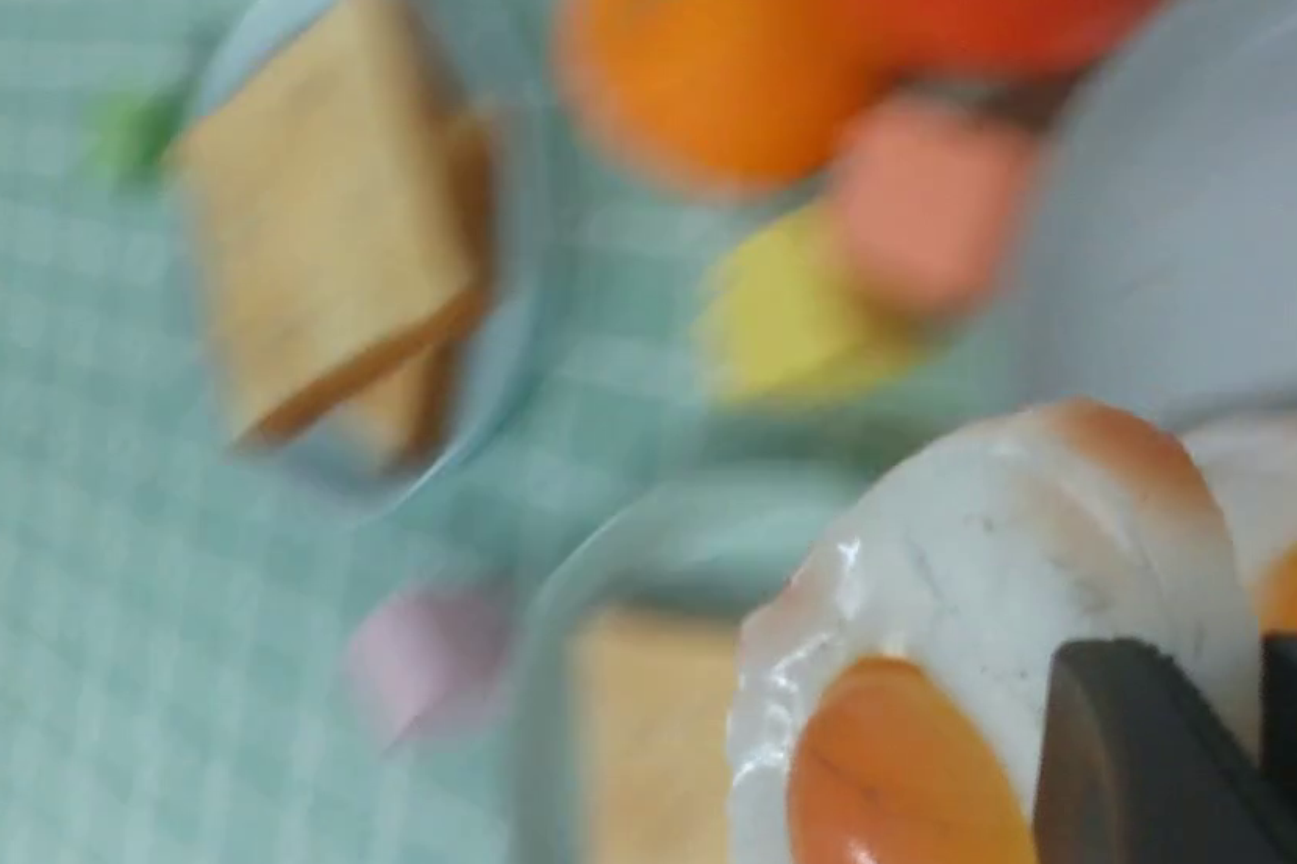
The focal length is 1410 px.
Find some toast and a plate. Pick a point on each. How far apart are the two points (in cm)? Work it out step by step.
Toast: at (333, 258), depth ≈ 42.0 cm
Plate: at (458, 5), depth ≈ 41.6 cm
Difference in the image plane ≈ 8.3 cm
Depth difference = 42.0 - 41.6 = 0.4 cm
Distance = √(difference in the image plane² + depth difference²) = √(8.3² + 0.4²) = 8.3 cm
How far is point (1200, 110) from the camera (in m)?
0.271
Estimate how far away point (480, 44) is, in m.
0.406
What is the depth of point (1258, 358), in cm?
26.8
